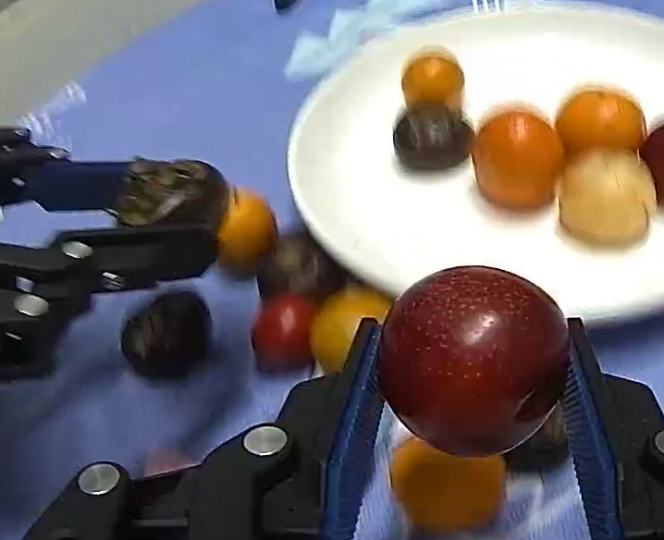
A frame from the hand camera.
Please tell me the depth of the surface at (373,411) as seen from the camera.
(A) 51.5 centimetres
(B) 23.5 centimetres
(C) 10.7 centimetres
(C) 10.7 centimetres
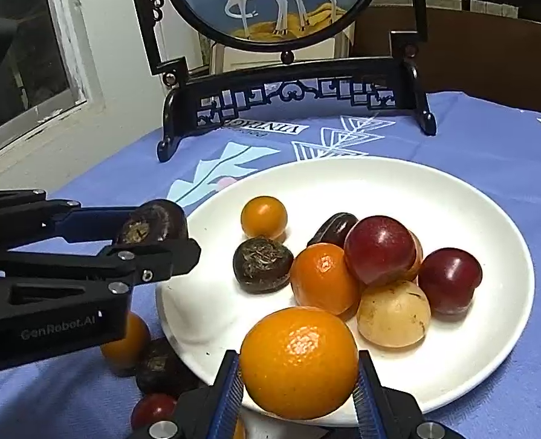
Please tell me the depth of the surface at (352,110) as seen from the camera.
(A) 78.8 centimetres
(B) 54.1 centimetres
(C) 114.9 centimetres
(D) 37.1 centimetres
(B) 54.1 centimetres
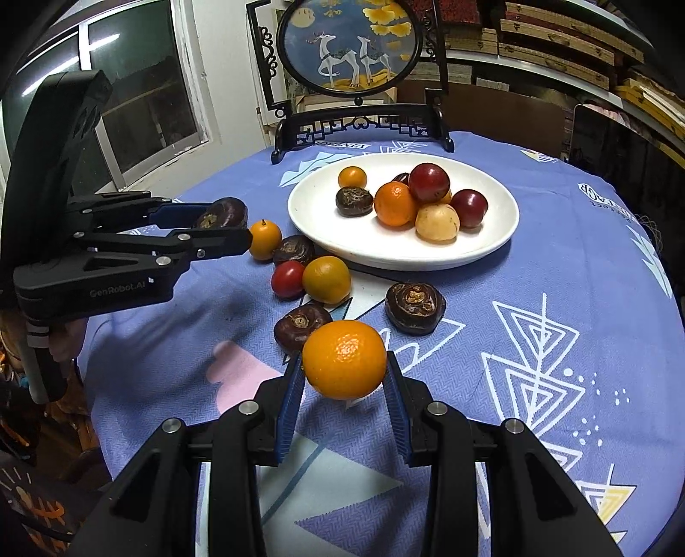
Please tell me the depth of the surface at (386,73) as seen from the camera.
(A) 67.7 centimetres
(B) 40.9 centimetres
(B) 40.9 centimetres
